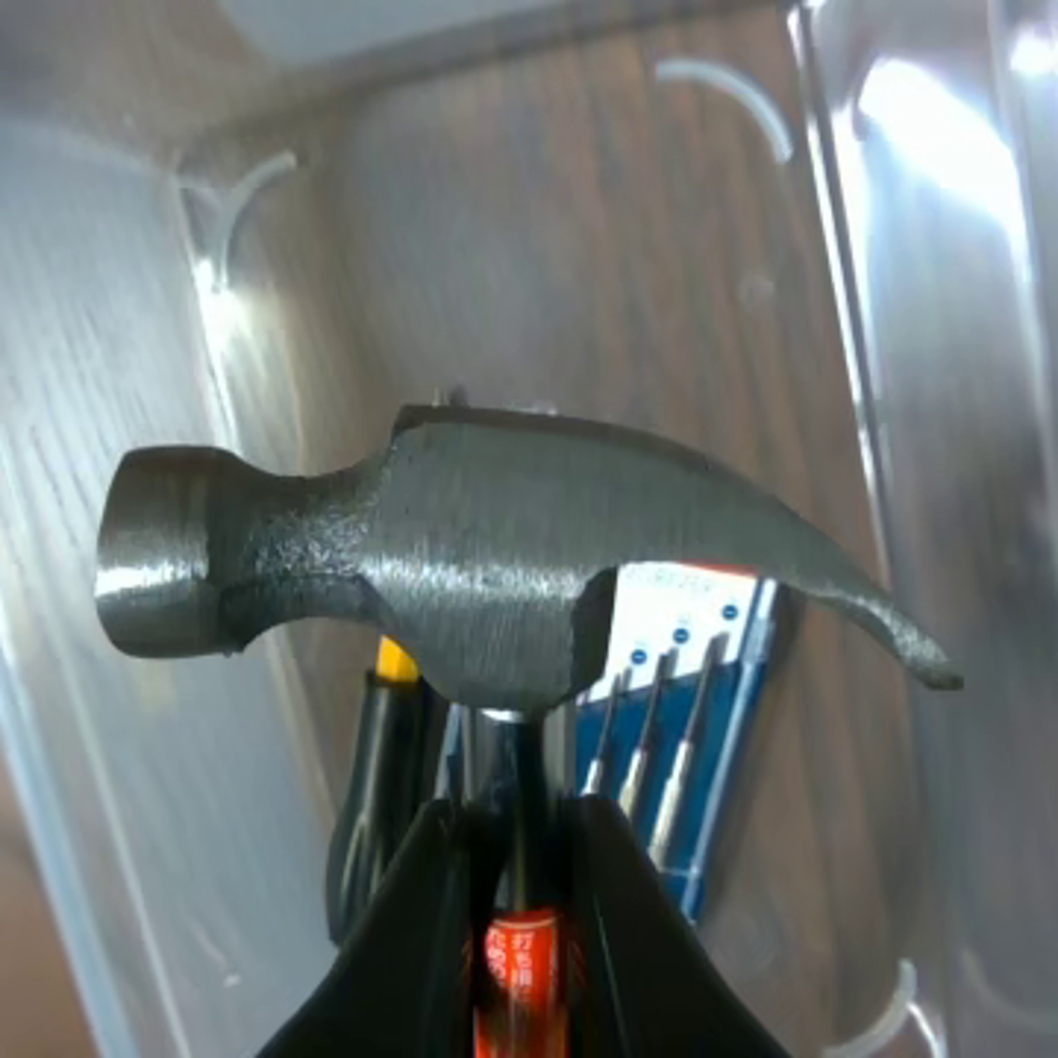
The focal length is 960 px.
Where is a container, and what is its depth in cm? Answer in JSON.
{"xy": [709, 221], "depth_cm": 23.3}
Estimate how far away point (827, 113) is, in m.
0.226
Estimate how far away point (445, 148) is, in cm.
23.4
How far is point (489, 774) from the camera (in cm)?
8.3
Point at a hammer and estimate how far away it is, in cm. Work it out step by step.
Pixel: (454, 545)
Opposite edges: (518, 715), (548, 414)
Apparent span = √((548 - 518)² + (715 - 414)²) = 302 px
Real span ≈ 2.5 cm
Depth = focal length × real span / apparent span = 960 × 2.5 / 302 = 7.9 cm
